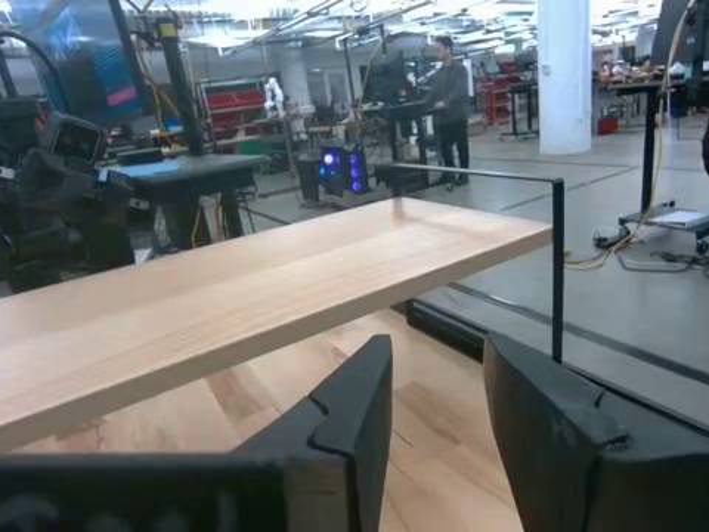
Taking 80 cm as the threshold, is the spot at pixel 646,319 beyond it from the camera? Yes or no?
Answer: Yes
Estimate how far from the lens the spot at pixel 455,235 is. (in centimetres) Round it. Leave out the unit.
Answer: 34
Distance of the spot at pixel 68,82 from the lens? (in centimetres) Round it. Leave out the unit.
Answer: 108
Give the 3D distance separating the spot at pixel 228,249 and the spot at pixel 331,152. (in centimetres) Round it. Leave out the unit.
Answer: 351
